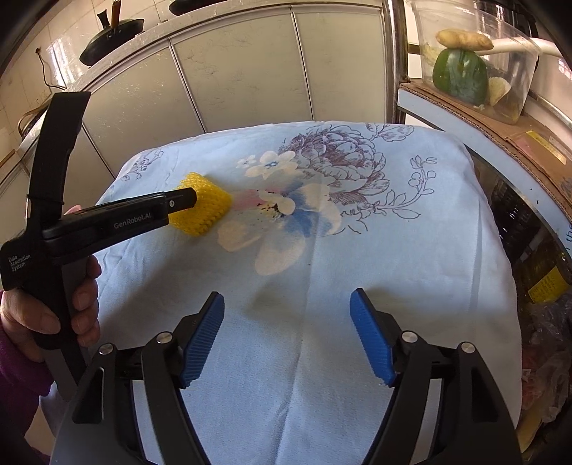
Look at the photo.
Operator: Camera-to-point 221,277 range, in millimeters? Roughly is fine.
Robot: 152 millimetres.
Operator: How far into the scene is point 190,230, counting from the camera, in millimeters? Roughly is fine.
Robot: 177 millimetres.
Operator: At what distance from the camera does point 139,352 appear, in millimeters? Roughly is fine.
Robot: 67 millimetres.
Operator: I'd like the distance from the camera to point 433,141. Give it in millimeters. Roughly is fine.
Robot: 181 millimetres.
